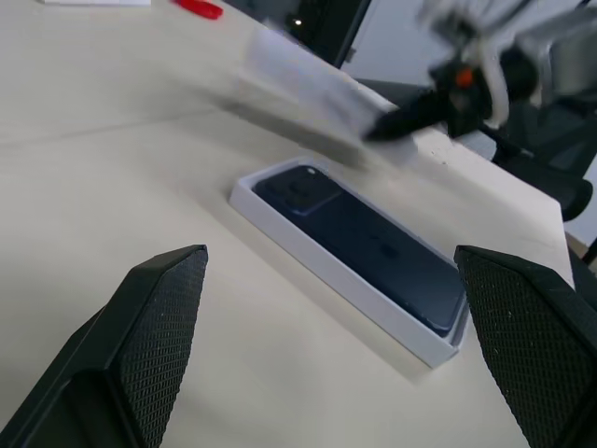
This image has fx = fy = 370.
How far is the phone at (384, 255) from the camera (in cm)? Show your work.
Real size ≈ 15.0 cm
Opposite edges: (275, 175), (459, 310)
Apparent size = √((459 - 275)² + (310 - 175)²) = 228 px
Distance from the camera = focal length · real size / apparent size = 370 · 15.0 / 228 = 24.3 cm
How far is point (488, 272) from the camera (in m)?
0.085
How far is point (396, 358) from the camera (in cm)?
20.6
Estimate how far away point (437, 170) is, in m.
0.499
